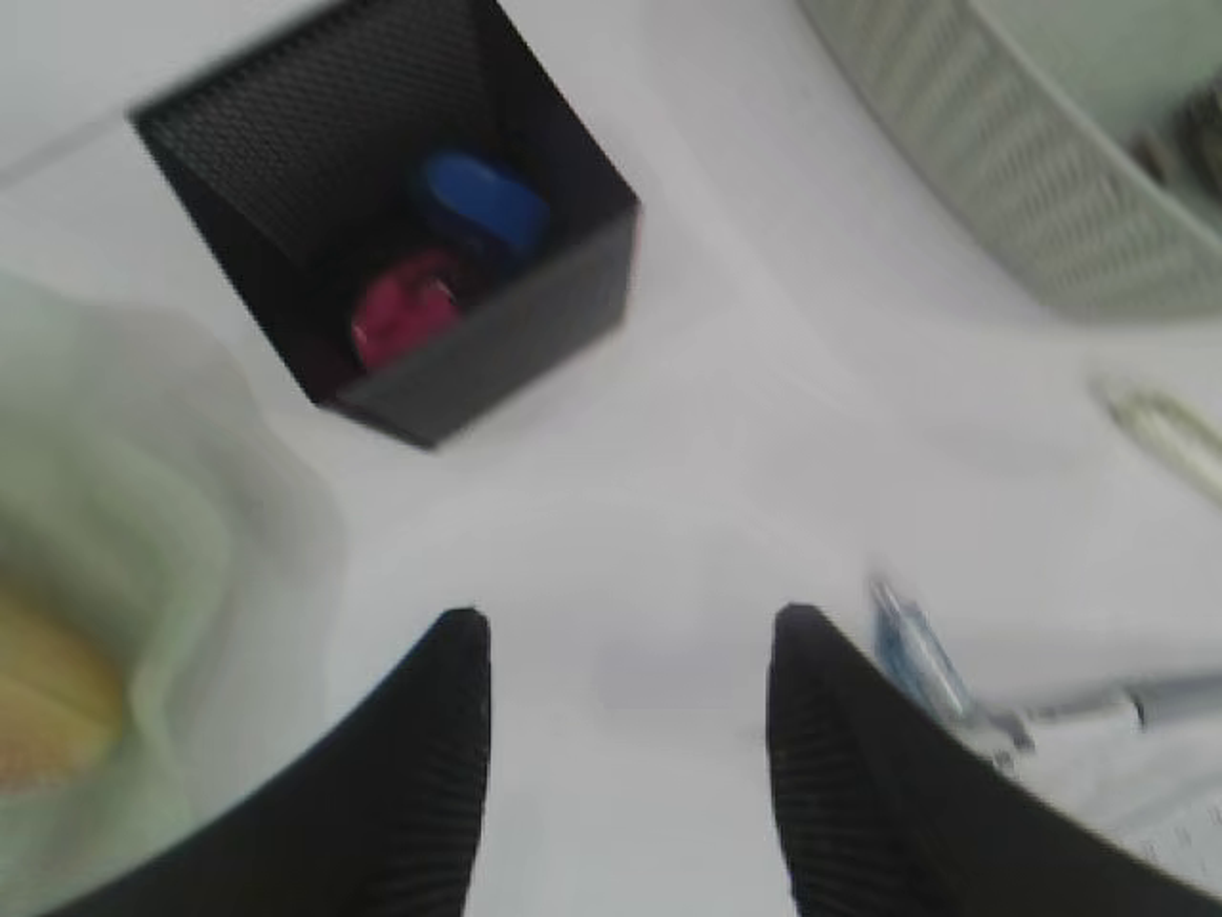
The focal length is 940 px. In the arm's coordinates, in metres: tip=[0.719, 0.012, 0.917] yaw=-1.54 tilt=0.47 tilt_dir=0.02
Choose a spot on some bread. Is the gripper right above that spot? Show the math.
Bread: at (62, 688)
Spot straight below the gripper: (619, 587)
Error right in the image ≈ -0.136 m
Error up in the image ≈ -0.022 m
Image right, in the arm's axes = (cos(yaw), sin(yaw)) = (cos(-1.54), sin(-1.54)) = (0.031, -1.000)
Image up, in the arm's axes = (-sin(yaw), cos(yaw)) = (1.000, 0.031)
Move = error right · image right + error up · image up = -0.136 · (0.031, -1.000) + (-0.022) · (1.000, 0.031) = (-0.026, 0.135) m
New position = tip + move = (0.719, 0.012) + (-0.026, 0.135) = (0.693, 0.147) m
Length of the move = √((-0.026)² + 0.135²) = 0.137 m
Lined up (within 0.02 m)? 0.137 ≥ 0.02, so no
